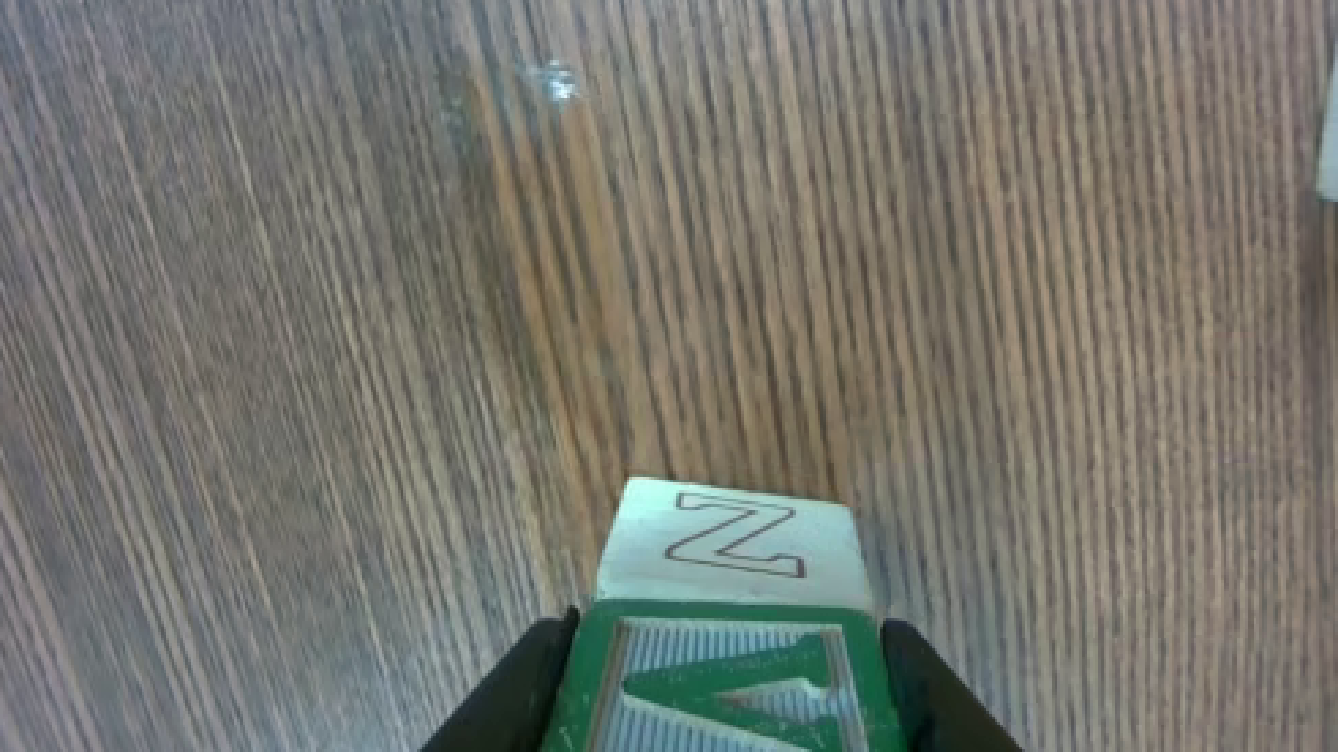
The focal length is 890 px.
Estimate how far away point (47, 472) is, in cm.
12.6
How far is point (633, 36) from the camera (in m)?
0.11
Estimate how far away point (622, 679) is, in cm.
7.7
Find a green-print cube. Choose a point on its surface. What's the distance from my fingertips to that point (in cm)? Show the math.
Where the fingertips would meet: pixel (723, 665), depth ≈ 9.5 cm
Green-print cube: pixel (723, 720), depth ≈ 7.2 cm
Ahead = object depth - fingertip depth = 7.2 - 9.5 = -2.3 cm
Right of the fingertips ≈ 0.0 cm
Down from the fingertips ≈ -0.4 cm
Total distance = √(ahead² + right² + down²) = √((-2.3)² + 0.0² + (-0.4)²) = 2.3 cm
